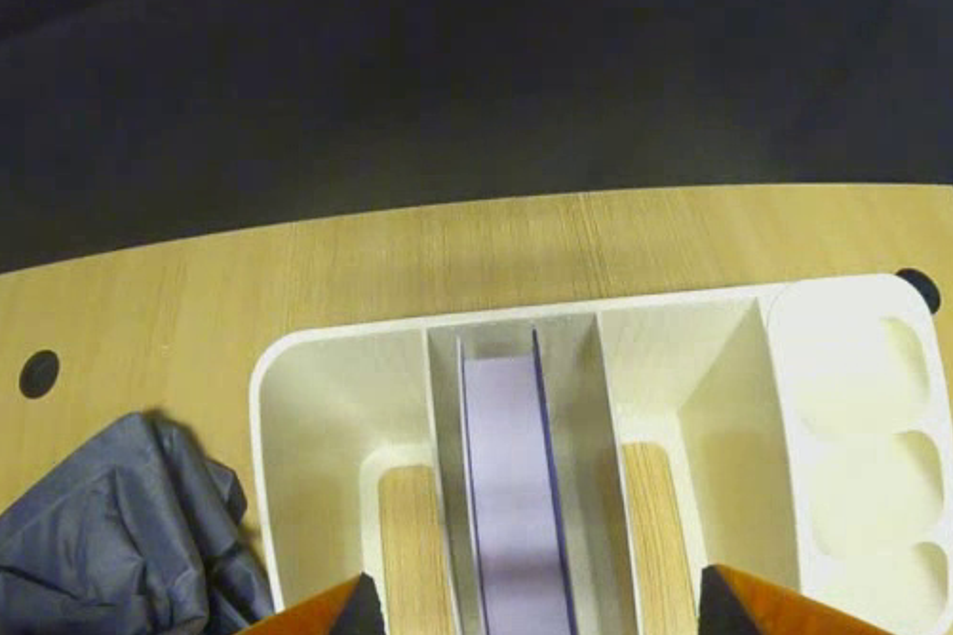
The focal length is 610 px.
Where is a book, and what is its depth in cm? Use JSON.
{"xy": [520, 535], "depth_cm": 19.2}
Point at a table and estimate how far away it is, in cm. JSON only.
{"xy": [512, 250], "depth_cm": 52.5}
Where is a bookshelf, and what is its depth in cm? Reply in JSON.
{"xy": [322, 377], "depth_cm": 31.3}
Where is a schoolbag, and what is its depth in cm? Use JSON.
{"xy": [103, 558], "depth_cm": 33.9}
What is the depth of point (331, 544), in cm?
34.9
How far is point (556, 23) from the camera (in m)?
0.328
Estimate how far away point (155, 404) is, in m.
0.466
